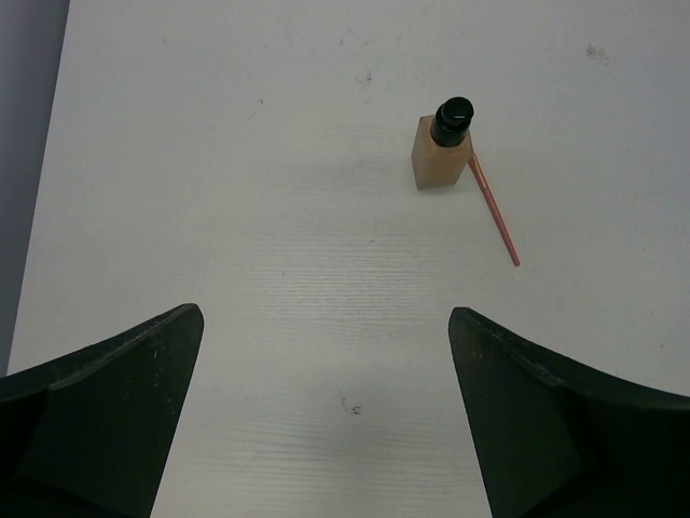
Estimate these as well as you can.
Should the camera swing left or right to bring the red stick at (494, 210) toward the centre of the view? Right.
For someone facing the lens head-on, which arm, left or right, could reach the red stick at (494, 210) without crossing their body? Left.
